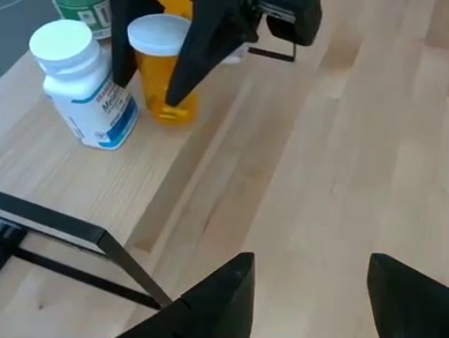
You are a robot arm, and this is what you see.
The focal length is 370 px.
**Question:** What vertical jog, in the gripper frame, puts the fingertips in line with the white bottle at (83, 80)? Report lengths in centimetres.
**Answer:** up: 5.4

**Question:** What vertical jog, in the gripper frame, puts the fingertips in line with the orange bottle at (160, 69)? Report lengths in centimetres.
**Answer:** up: 6.0

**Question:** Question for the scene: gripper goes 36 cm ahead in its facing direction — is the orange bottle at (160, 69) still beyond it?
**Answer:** nope

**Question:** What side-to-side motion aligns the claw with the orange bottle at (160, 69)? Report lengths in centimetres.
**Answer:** left: 9.2

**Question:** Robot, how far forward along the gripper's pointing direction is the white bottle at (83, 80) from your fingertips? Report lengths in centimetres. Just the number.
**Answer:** 17.0

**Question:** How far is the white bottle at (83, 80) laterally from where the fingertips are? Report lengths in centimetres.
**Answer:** left: 14.2

